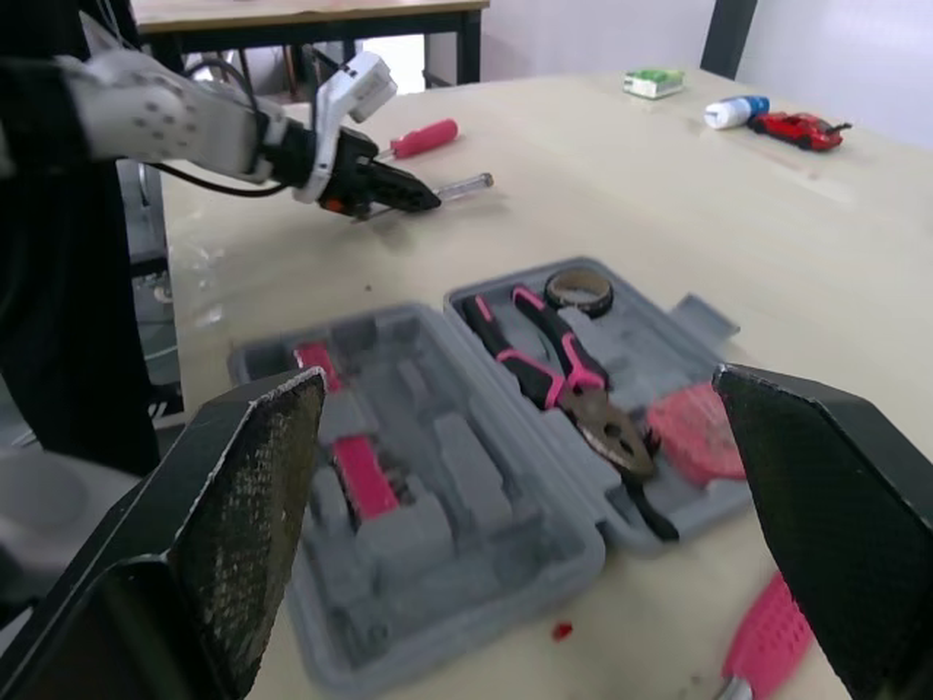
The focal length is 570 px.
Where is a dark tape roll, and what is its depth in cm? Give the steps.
Pixel: (564, 285)
Endpoints: (548, 281), (612, 299)
Size in pixels = √((612 − 548)² + (299 − 281)²) = 66 px
True size ≈ 4.3 cm
Depth = focal length × true size ÷ size in pixels = 570 × 4.3 ÷ 66 = 37.1 cm
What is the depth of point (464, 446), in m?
0.27
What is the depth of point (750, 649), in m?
0.20
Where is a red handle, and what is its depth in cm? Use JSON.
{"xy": [773, 640], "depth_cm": 20.3}
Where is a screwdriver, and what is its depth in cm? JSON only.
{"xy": [435, 134], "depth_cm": 58.4}
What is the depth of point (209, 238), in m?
0.45
